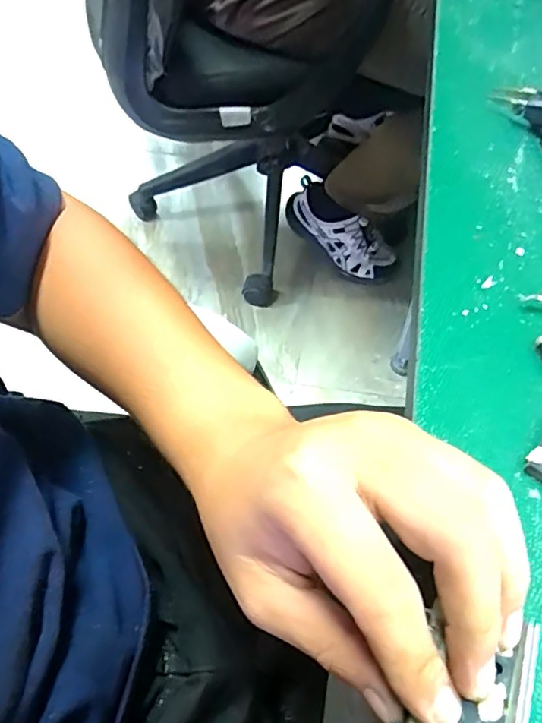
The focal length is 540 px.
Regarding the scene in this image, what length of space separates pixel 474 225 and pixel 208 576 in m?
0.27

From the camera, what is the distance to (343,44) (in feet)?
2.85

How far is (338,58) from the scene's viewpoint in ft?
2.92

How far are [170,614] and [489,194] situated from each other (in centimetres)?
31.6

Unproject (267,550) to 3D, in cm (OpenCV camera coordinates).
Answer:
(-0.1, 6.1, 16.7)

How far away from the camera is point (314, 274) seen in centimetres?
125.0

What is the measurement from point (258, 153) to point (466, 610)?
3.672 ft

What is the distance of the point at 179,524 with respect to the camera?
14.93 inches

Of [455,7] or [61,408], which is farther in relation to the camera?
[61,408]

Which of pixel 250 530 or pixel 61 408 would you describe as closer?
pixel 250 530

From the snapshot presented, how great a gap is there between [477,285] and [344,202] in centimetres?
92.1

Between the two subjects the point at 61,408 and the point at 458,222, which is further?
the point at 61,408

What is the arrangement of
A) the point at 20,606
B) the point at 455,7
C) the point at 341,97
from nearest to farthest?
the point at 20,606, the point at 455,7, the point at 341,97

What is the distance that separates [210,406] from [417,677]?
0.14 metres

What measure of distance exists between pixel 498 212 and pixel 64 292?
237 millimetres

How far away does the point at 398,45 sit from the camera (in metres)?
0.83

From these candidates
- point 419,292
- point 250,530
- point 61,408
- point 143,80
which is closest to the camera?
point 250,530

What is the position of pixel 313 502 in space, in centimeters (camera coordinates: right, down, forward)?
(1.2, 4.0, 14.6)

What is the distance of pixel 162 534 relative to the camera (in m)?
0.37

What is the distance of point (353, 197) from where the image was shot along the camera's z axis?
1.08 m

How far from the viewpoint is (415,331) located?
233 mm

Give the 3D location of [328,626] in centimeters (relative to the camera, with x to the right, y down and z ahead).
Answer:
(1.8, 8.3, 15.8)

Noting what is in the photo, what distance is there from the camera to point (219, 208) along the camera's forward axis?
1.38 m
